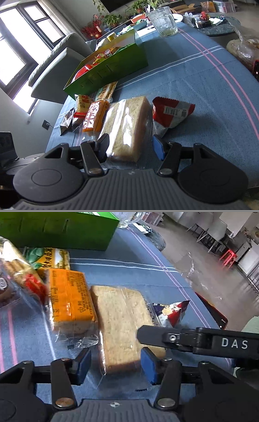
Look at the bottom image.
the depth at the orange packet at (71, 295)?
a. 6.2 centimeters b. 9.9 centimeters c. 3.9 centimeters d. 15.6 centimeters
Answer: d
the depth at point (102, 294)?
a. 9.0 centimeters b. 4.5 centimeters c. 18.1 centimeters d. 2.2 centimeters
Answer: c
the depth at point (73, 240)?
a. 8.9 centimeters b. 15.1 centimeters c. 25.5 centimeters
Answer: c
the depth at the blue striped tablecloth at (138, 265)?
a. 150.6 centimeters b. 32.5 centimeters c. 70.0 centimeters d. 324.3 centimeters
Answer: b
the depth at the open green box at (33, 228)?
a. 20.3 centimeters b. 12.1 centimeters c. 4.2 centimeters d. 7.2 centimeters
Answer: a
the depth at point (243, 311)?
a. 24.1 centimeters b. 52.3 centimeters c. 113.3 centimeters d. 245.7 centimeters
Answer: d
